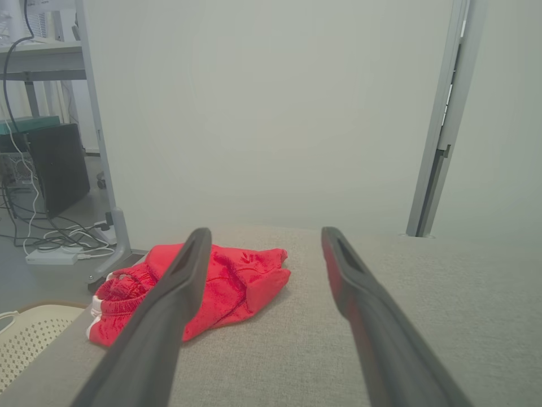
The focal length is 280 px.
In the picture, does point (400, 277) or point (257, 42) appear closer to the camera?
point (400, 277)

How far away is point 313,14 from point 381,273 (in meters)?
0.626

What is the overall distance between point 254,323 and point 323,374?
8.5 cm

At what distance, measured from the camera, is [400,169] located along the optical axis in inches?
29.46

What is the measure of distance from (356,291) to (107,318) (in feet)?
0.965

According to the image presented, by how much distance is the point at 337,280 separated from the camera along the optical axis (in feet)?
0.275

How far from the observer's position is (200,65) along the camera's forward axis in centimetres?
75.6

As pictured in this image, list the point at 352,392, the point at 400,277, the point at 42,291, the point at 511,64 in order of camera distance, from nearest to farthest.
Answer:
the point at 352,392
the point at 400,277
the point at 511,64
the point at 42,291

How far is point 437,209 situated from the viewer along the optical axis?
768 mm

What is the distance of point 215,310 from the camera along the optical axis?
0.277 metres

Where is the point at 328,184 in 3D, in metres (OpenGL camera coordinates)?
(0.162, 0.053, -0.798)

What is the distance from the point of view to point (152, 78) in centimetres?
79.1

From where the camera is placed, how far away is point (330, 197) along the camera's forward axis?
0.808 m

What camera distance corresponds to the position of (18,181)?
1.323 metres

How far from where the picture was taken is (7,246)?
1.172m

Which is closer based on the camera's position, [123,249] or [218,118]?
[218,118]

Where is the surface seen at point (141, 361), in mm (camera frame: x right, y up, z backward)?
(-27, -33, -56)

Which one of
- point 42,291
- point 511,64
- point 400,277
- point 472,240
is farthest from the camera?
point 42,291

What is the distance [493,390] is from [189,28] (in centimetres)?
89.1

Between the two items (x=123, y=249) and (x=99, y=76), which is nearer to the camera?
(x=99, y=76)

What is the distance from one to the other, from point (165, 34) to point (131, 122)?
26.7cm

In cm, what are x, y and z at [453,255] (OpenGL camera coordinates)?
(28.3, -8.1, -42.3)

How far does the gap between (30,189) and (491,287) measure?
1.836m
